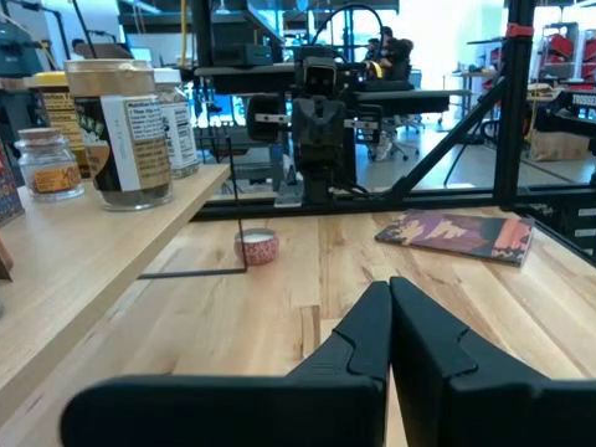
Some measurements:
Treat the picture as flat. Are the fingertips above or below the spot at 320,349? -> The fingertips appear above the spot at 320,349 in the picture.
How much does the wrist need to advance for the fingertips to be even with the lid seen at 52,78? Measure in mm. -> Looks like 315 millimetres.
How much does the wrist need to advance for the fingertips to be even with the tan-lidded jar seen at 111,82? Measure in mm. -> Looks like 232 millimetres.
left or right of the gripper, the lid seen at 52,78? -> Left, no doubt.
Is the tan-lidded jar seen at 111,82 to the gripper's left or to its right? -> Going by the photo, left.
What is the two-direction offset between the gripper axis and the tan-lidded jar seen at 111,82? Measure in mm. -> It's 201 millimetres left and 56 millimetres up in the gripper's frame.
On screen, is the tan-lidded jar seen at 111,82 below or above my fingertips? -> The tan-lidded jar seen at 111,82 appears above the fingertips in the photo.
